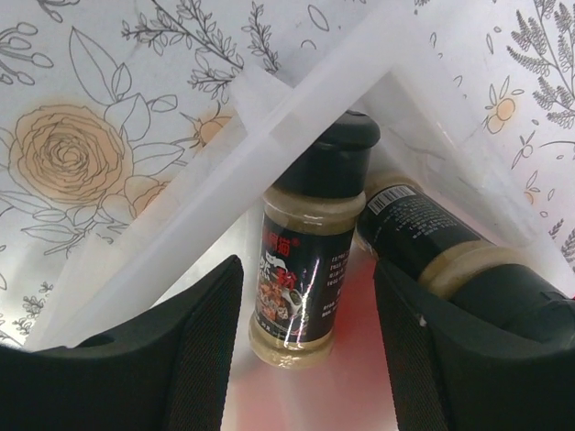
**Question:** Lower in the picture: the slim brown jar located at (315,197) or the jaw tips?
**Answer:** The jaw tips.

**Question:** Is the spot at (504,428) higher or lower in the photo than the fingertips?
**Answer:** Lower.

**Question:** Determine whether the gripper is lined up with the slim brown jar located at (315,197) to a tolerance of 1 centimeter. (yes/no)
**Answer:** No.

